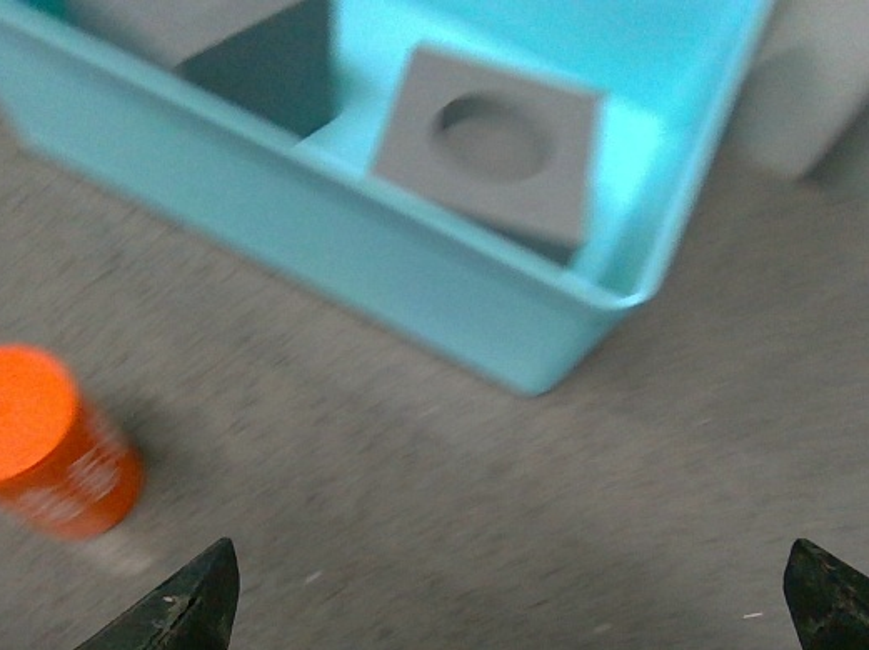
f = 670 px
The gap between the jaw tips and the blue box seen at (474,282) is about 0.151 m.
